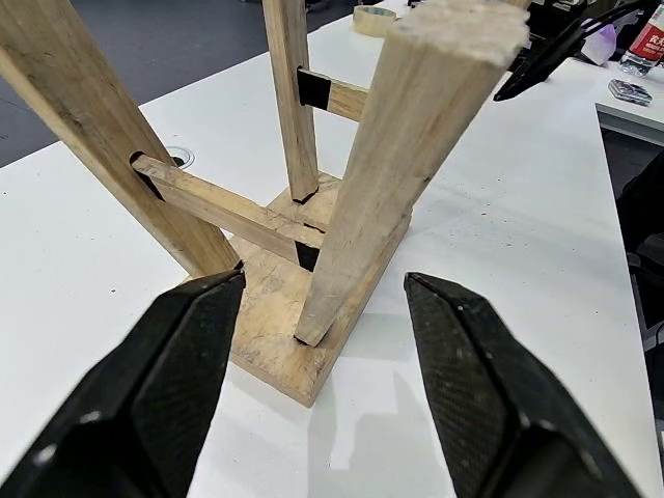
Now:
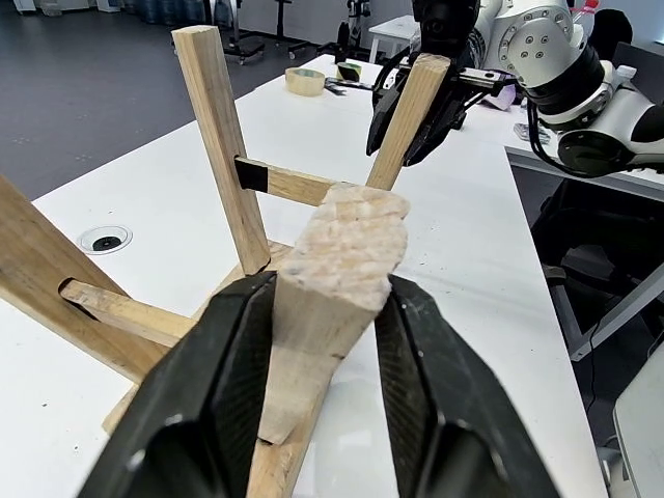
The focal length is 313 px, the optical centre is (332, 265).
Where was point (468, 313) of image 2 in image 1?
[530, 268]
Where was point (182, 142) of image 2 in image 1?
[247, 76]
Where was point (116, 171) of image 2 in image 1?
[183, 98]
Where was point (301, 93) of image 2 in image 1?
[369, 34]
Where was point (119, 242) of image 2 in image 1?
[182, 162]
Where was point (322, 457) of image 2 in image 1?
[359, 373]
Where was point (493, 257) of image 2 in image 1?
[567, 216]
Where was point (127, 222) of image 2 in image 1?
[190, 146]
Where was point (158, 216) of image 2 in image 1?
[219, 142]
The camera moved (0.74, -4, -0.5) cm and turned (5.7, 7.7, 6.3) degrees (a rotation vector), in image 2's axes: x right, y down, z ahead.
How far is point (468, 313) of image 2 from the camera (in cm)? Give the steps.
Same point in image 1: (530, 268)
Lens distortion: small
Corrected for the turn = (530, 268) rotated by (-5.7, -7.7, -6.3) degrees = (477, 280)
Parallax in y = 280 - 313 = -33 px
Pixels from centre = 280 - 265 = 15 px
Depth = (focal length * move down - pixels from centre * move ahead) / parallax = (313 * (-4) - 15 * (-0.5)) / (-33) = (-1252 - (-7.5)) / (-33) = -1244.5 / (-33) = 37.7 cm
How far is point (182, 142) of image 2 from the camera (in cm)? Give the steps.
Same point in image 1: (247, 76)
Lens distortion: small
Corrected for the turn = (247, 76) rotated by (-5.7, -7.7, -6.3) degrees = (187, 121)
Parallax in y = 121 - 142 = -21 px
Pixels from centre = 121 - 265 = -144 px
Depth = (focal length * move down - pixels from centre * move ahead) / parallax = (313 * (-4) - (-144) * (-0.5)) / (-21) = (-1252 - 72) / (-21) = -1324 / (-21) = 63.0 cm
